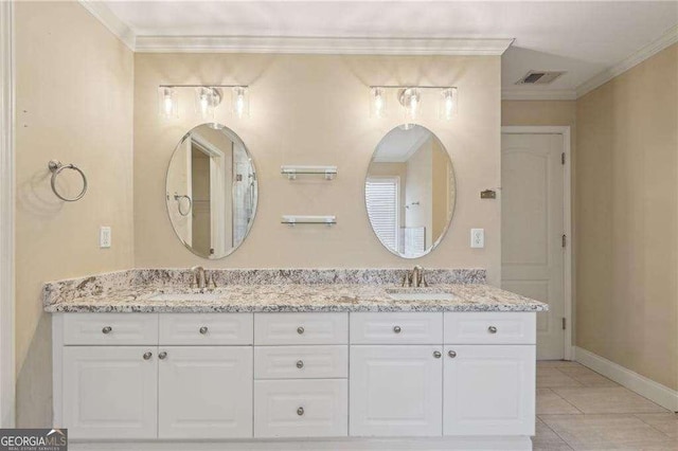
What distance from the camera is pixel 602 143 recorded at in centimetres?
320

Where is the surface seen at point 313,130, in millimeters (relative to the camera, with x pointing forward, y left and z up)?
(2551, 163, 596)

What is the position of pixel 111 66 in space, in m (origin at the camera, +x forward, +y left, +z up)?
(2.32, 1.30, 0.91)

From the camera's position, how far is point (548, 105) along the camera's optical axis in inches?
139

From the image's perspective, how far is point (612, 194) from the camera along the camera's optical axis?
3.07 meters

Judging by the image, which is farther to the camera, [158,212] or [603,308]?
[603,308]

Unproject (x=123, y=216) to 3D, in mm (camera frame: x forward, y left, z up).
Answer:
(2434, 1293, 54)

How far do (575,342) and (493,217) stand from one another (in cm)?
182

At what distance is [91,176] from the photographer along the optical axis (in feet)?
7.04

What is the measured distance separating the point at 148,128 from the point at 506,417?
2591 mm

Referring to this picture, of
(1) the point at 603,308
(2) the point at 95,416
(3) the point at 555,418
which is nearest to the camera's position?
(2) the point at 95,416

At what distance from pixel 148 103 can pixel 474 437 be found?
2.65m

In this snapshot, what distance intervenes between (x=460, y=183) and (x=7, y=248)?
2336mm

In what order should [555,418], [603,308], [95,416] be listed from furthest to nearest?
[603,308] > [555,418] > [95,416]

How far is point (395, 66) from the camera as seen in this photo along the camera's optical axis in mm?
2564

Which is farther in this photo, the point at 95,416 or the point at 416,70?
the point at 416,70

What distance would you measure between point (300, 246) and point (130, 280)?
1050 millimetres

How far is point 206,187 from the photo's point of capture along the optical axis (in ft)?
8.36

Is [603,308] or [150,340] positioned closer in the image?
[150,340]

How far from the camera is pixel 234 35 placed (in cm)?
246

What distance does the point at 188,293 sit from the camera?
7.61 feet

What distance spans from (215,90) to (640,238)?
118 inches

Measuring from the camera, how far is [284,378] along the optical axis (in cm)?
195
